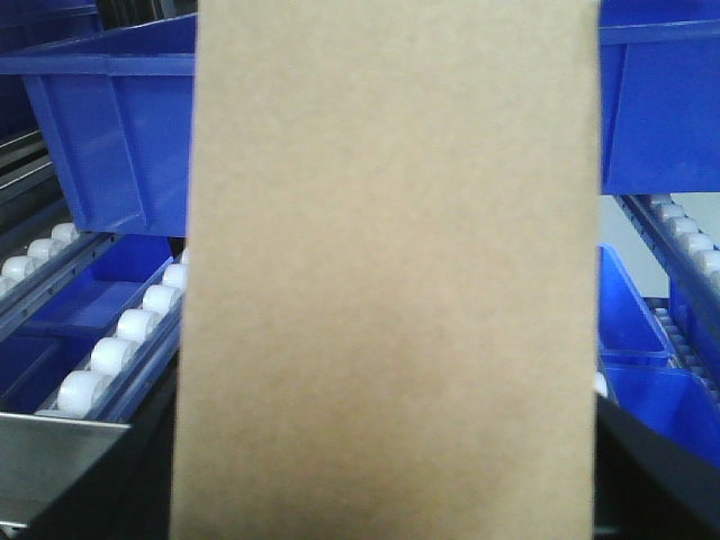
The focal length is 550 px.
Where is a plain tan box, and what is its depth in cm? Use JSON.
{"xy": [388, 271], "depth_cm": 7.4}
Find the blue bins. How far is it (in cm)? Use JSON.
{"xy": [114, 135], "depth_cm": 49.4}
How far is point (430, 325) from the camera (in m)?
0.074
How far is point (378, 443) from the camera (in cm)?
7.5
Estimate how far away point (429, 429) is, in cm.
7.4
